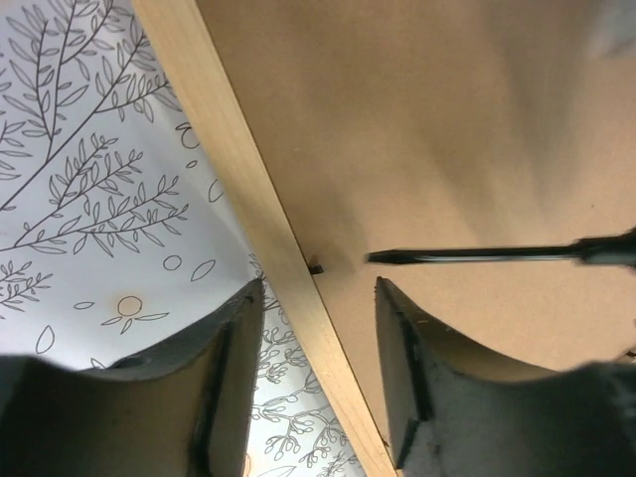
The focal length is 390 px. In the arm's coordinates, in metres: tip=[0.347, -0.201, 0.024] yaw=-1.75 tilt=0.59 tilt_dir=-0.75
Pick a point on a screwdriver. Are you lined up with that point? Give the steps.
Screwdriver: pixel (612, 248)
Going straight down, the gripper lands at: (314, 284)
Error right in the image ≈ 0.076 m
Error up in the image ≈ 0.027 m
Image right, in the arm's axes = (cos(yaw), sin(yaw)) = (cos(-1.75), sin(-1.75)) = (-0.178, -0.984)
Image up, in the arm's axes = (-sin(yaw), cos(yaw)) = (0.984, -0.178)
Move = error right × image right + error up × image up = 0.076 × (-0.178, -0.984) + 0.027 × (0.984, -0.178) = (0.013, -0.080) m
New position = tip + move = (0.347, -0.201) + (0.013, -0.080) = (0.360, -0.281) m
Length of the move = √(0.013² + (-0.080)²) = 0.081 m
Lined up (within 0.02 m)? 0.081 ≥ 0.02, so no
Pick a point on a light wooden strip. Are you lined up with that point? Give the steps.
Light wooden strip: pixel (175, 25)
Going straight down, the gripper lands at: (314, 284)
Error right in the image ≈ -0.040 m
Error up in the image ≈ 0.089 m
Image right, in the arm's axes = (cos(yaw), sin(yaw)) = (cos(-1.75), sin(-1.75)) = (-0.178, -0.984)
Image up, in the arm's axes = (-sin(yaw), cos(yaw)) = (0.984, -0.178)
Move = error right × image right + error up × image up = -0.040 × (-0.178, -0.984) + 0.089 × (0.984, -0.178) = (0.095, 0.024) m
New position = tip + move = (0.347, -0.201) + (0.095, 0.024) = (0.442, -0.177) m
Length of the move = √(0.095² + 0.024²) = 0.098 m
Lined up (within 0.02 m)? 0.098 ≥ 0.02, so no
